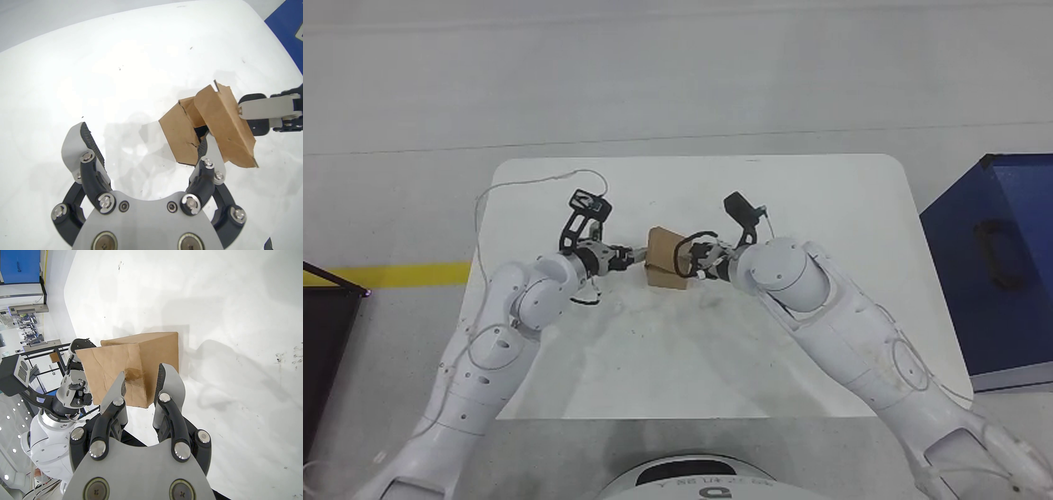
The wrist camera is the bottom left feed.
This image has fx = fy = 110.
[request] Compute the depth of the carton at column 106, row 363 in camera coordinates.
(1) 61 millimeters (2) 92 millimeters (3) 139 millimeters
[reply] 3
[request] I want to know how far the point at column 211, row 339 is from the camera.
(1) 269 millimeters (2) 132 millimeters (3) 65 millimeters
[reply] 2
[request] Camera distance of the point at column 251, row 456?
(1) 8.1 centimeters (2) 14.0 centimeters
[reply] 2
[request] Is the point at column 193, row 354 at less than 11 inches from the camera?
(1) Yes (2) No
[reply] 1
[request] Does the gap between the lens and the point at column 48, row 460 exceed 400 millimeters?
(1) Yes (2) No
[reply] 2
